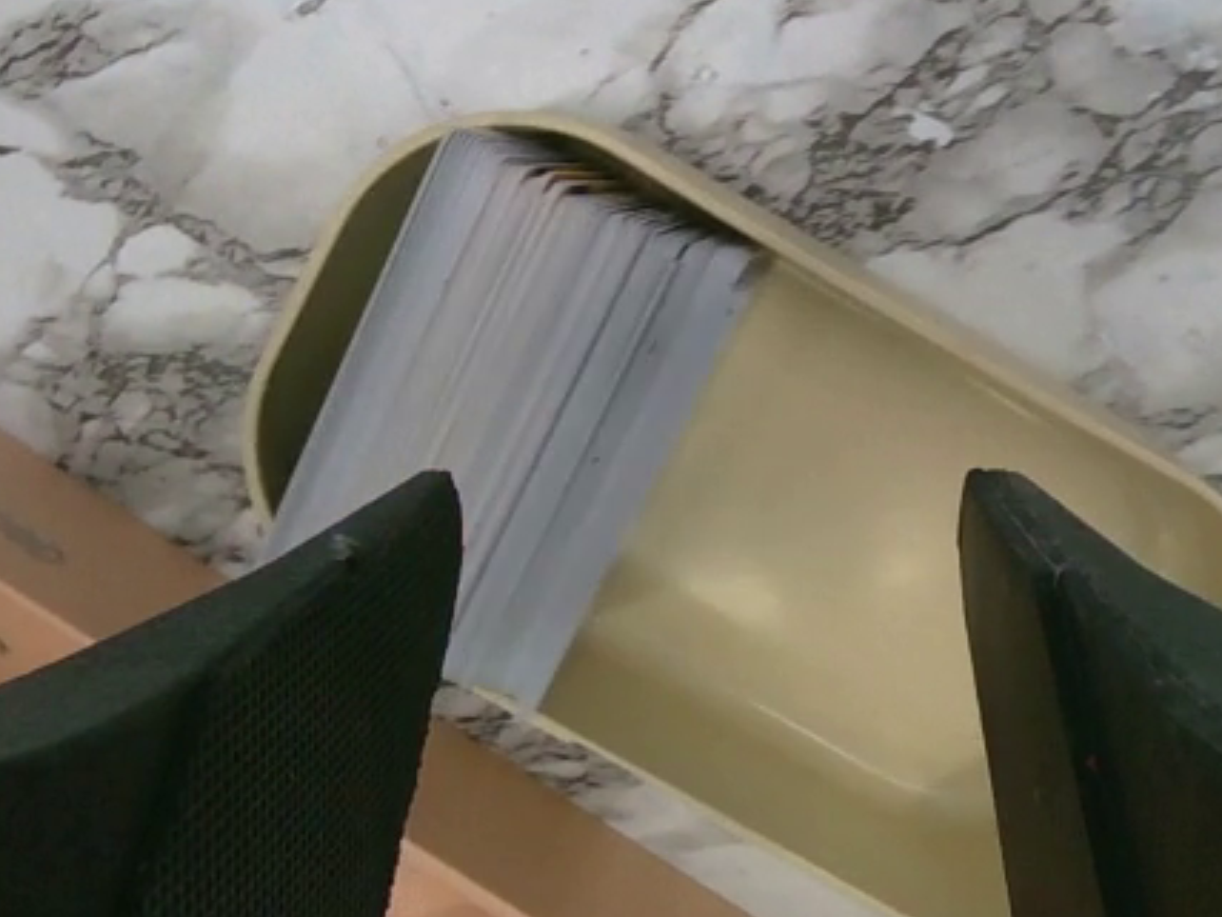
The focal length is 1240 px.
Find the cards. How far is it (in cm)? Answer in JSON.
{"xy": [535, 401], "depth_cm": 20.0}
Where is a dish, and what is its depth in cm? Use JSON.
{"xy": [892, 615], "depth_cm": 26.4}
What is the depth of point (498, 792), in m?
0.27
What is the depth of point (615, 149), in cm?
20.9
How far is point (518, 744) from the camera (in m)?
0.28
